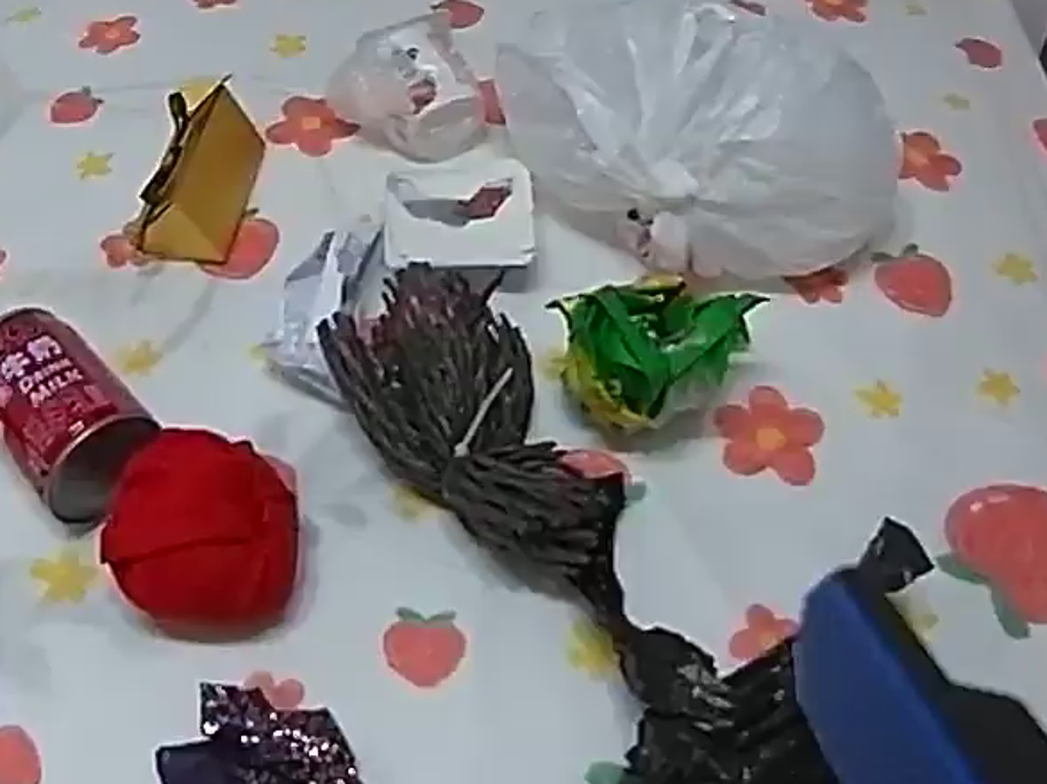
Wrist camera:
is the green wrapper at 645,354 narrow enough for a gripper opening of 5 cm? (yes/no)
no

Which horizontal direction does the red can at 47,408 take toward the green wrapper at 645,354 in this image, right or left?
right

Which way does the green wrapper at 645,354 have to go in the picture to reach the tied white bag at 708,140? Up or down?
up

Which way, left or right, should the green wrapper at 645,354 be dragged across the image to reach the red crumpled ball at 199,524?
left

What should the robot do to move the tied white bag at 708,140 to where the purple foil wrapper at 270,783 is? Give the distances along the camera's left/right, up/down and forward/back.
19.2 cm left / 25.4 cm down / 11.2 cm back

